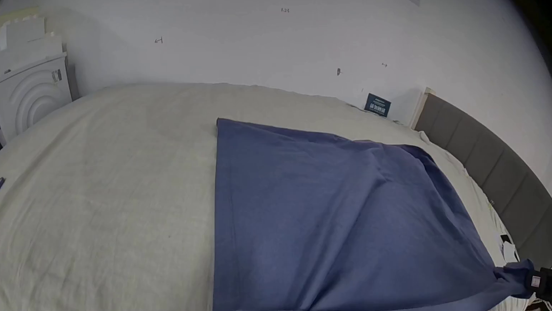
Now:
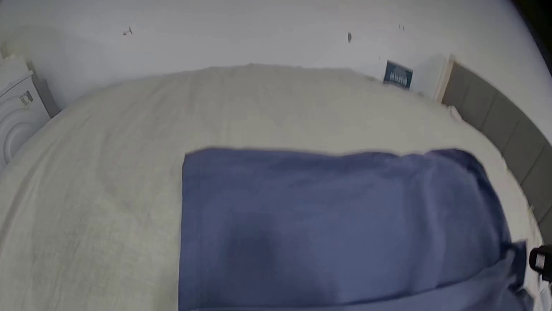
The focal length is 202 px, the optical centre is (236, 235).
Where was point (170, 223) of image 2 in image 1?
[208, 147]
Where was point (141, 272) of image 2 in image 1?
[189, 163]
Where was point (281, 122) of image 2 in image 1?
[276, 117]
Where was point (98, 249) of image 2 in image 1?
[153, 155]
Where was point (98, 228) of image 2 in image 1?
[152, 147]
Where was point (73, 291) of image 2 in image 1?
[129, 173]
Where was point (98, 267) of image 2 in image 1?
[154, 162]
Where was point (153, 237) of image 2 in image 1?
[197, 151]
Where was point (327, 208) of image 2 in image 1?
[303, 153]
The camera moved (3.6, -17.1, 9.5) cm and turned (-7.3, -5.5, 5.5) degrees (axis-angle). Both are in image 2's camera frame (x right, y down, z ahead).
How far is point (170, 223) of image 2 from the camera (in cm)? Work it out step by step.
Match in image 1: (208, 147)
Lens distortion: too large to triangulate
Estimated depth ≈ 20.5 cm
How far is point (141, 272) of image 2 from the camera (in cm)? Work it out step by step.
Match in image 1: (189, 163)
Lens distortion: too large to triangulate
Estimated depth ≈ 17.8 cm
